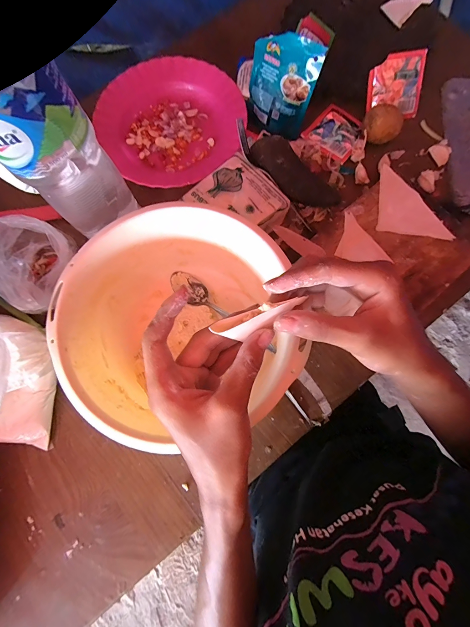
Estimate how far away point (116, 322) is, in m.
0.28
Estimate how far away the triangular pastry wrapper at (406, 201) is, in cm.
38.7
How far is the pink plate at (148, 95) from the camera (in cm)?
42.5
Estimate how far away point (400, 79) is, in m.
0.41
